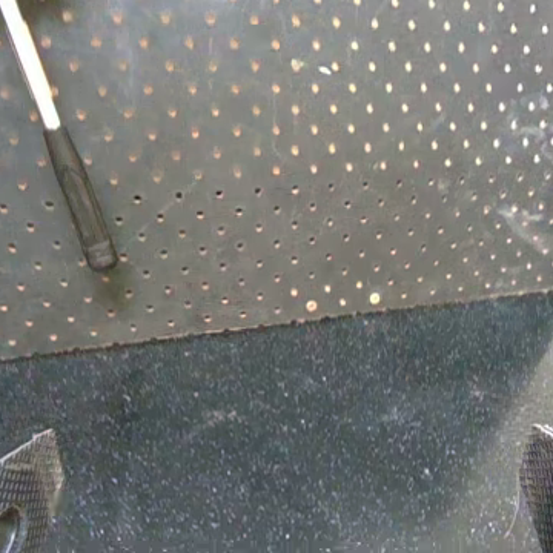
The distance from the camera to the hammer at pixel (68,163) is 29.4 centimeters.
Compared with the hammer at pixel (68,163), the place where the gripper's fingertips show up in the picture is lower.
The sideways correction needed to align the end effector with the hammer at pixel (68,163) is 13.6 centimeters to the left.
